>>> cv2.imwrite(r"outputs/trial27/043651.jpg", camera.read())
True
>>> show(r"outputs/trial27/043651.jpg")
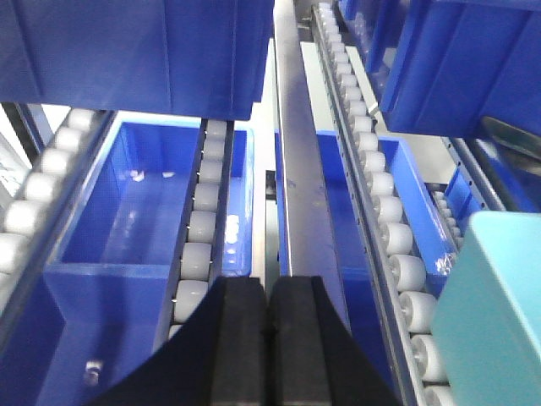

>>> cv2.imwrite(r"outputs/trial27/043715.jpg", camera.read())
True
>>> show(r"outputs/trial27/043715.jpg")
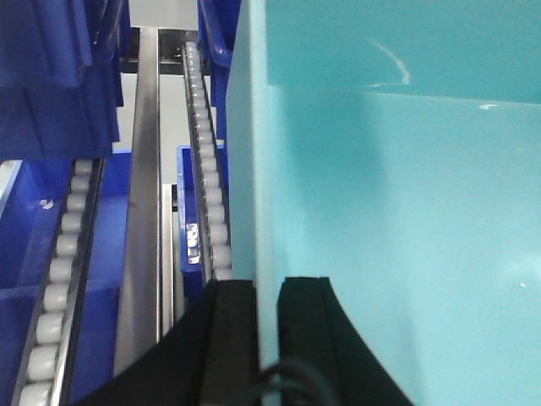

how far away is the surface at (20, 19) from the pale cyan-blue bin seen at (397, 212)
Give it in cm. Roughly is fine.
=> 35 cm
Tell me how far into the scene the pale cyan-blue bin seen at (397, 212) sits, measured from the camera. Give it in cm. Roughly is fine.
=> 22 cm
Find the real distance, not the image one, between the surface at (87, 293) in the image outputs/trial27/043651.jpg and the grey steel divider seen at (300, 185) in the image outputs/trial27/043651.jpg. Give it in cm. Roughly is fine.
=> 51 cm
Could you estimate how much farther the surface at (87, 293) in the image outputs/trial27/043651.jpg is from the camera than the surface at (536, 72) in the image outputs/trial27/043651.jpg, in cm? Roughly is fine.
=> 31 cm
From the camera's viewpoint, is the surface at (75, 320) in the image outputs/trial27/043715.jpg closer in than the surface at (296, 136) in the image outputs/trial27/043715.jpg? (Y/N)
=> N
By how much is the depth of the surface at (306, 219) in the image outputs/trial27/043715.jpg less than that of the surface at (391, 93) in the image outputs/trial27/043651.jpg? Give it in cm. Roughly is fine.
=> 25 cm
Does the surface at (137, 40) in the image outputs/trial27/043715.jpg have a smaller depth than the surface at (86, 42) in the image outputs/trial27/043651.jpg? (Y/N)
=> N
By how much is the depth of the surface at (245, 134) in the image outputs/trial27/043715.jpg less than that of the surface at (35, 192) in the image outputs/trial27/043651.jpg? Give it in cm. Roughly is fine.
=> 25 cm
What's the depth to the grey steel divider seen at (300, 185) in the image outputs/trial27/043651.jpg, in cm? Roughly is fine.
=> 39 cm
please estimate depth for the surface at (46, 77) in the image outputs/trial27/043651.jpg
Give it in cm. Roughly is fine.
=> 45 cm
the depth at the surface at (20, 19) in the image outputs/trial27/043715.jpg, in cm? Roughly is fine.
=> 36 cm
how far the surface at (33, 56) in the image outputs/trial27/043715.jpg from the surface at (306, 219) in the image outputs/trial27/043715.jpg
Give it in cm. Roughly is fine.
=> 33 cm
